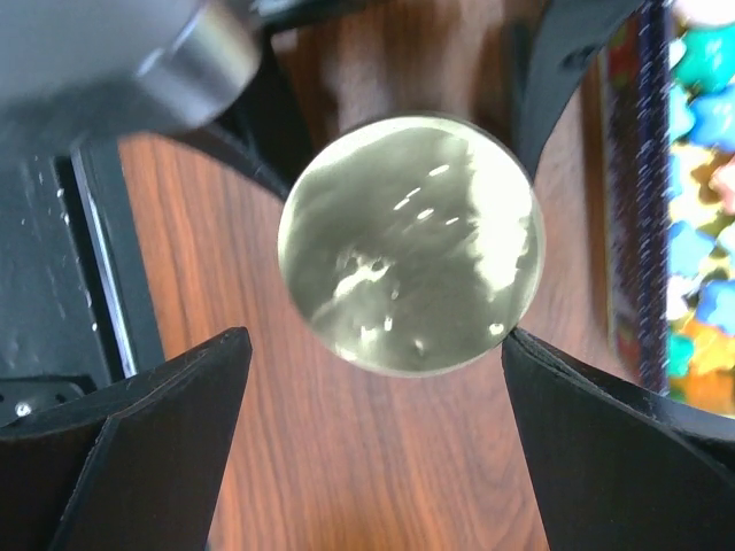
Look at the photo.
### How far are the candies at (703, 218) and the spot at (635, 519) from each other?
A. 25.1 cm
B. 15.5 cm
B.

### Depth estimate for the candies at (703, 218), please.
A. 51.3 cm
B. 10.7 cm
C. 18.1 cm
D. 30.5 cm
C.

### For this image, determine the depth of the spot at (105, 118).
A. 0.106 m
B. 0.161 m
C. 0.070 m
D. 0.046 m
D.

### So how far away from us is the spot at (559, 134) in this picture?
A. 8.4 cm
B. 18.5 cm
B.

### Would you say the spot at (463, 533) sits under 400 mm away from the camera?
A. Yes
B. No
A.

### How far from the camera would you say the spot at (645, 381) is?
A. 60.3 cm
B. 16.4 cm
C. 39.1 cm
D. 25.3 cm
B.

